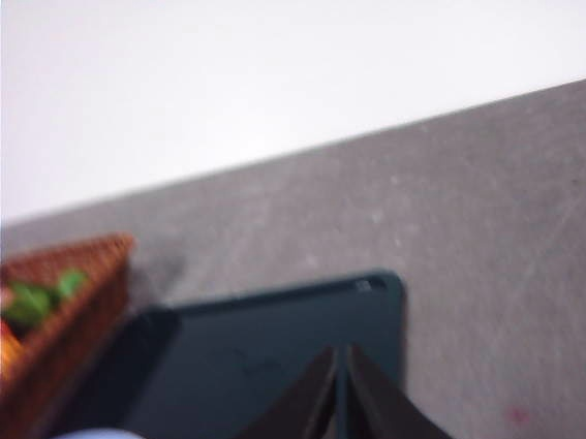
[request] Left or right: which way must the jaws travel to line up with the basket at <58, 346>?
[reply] left
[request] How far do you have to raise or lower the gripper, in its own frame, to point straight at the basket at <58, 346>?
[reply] 0.14 m down
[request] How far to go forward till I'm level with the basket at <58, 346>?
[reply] 0.22 m
